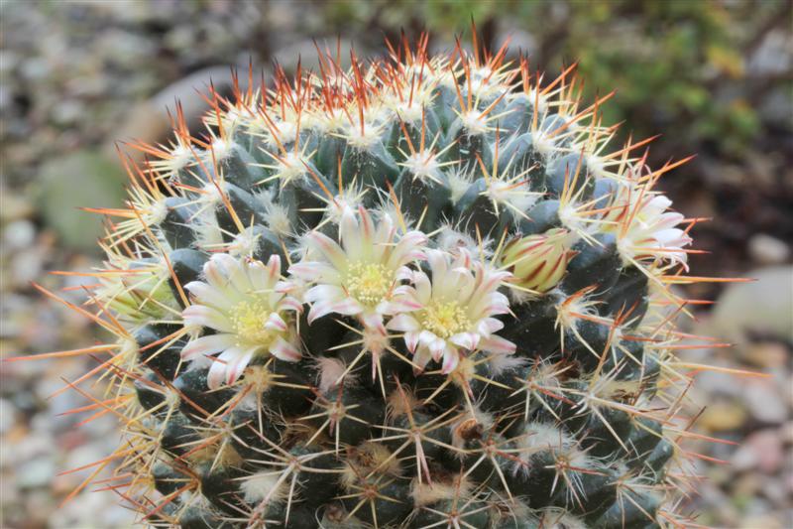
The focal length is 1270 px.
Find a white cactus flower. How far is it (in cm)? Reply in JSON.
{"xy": [361, 269], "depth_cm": 22.3}
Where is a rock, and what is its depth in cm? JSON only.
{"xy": [78, 194], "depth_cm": 68.8}
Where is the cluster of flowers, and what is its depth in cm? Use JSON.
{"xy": [349, 291], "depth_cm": 22.0}
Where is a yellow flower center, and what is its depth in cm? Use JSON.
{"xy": [445, 319], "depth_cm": 21.9}
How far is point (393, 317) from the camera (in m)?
0.221
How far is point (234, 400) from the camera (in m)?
0.227
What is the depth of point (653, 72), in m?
0.682
